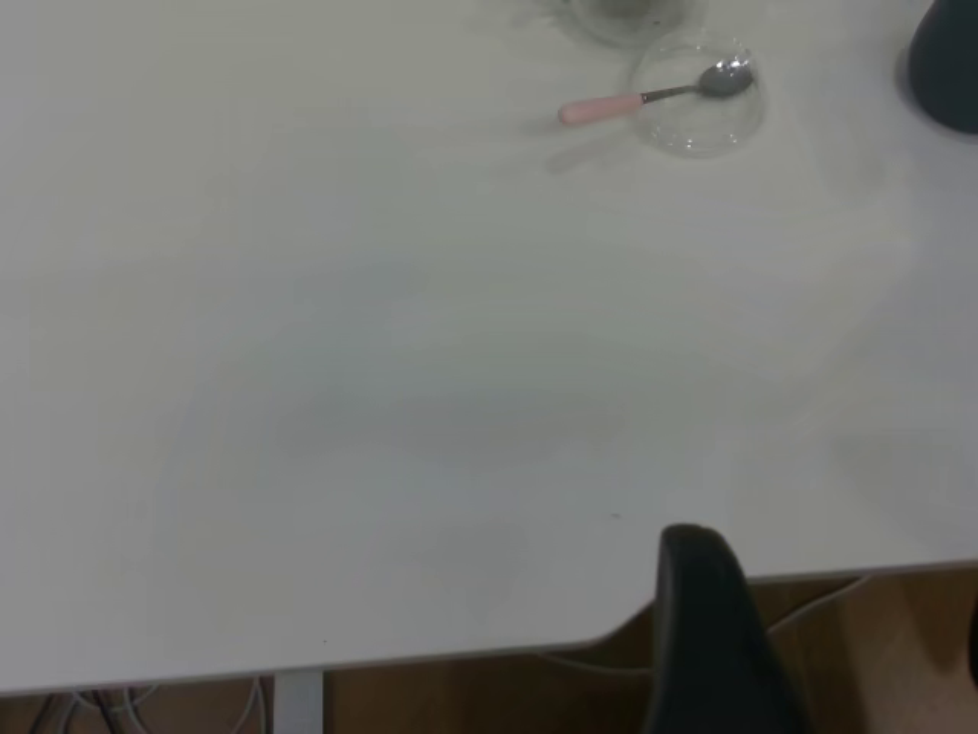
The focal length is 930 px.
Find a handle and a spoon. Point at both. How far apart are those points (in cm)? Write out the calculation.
Handle: pixel (589, 110), depth ≈ 57.2 cm
Spoon: pixel (728, 77), depth ≈ 59.2 cm
Difference in the image plane ≈ 9.3 cm
Depth difference = 59.2 - 57.2 = 2.0 cm
Total distance = sqrt(difference in the image plane^2 + depth difference^2) = sqrt(9.3^2 + 2.0^2) = 9.5 cm
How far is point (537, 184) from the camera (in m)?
0.561
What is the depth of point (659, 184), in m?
0.562
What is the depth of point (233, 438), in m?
0.491
